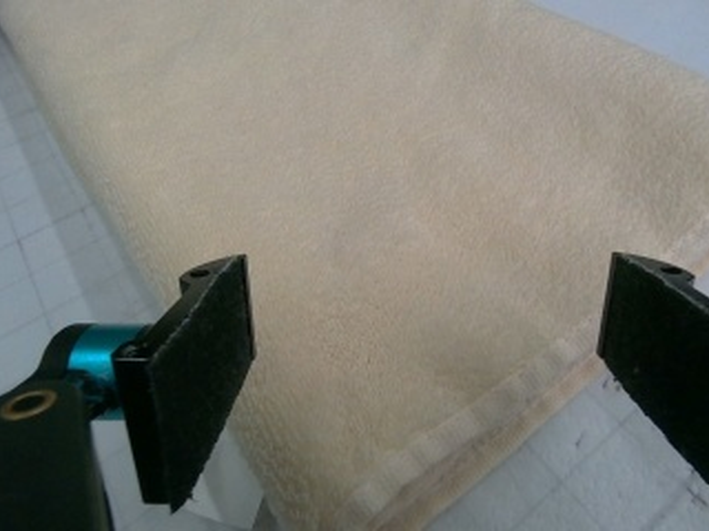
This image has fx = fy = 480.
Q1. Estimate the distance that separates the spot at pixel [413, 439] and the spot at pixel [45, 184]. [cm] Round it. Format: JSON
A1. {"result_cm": 18}

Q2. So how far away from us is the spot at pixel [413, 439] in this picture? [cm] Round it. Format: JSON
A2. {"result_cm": 11}

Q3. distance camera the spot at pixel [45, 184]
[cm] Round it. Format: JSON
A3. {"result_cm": 20}

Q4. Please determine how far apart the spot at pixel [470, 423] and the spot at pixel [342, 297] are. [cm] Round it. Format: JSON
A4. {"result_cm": 5}

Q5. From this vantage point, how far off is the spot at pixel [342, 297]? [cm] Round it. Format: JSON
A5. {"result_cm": 13}

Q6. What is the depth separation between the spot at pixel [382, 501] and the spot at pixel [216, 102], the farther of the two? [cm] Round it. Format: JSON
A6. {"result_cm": 8}

